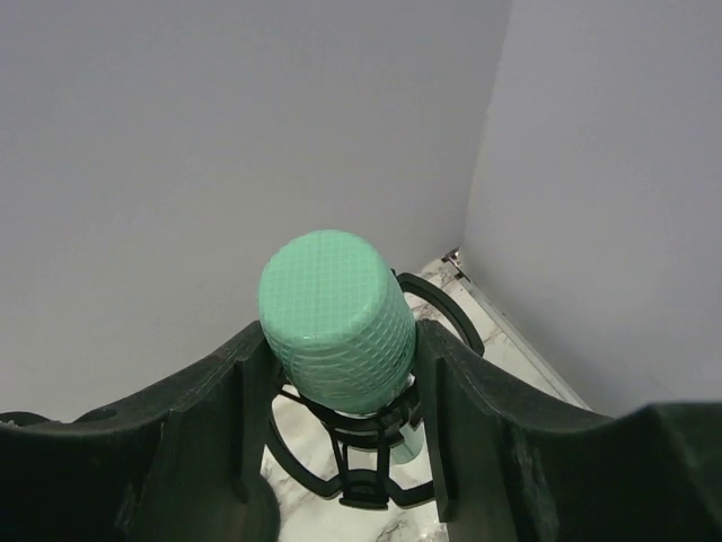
depth of the spot at (68, 366)
No need to be exact.
Answer:
About 343mm
From this vantage point, how far off is the spot at (414, 413)? No need to be exact.
Answer:
About 162mm
Is it the spot at (606, 167) or the spot at (676, 77) that's closer to the camera?
Answer:
The spot at (676, 77)
Estimate the distance between the camera and the spot at (612, 128). No need to be exact.
Answer:
About 308mm
Which one's further back, the spot at (437, 338) or the spot at (464, 513)?
Answer:
The spot at (437, 338)
Between the spot at (464, 513) and the spot at (606, 167), what's the distance? No need to be exact.
Answer:
About 314mm
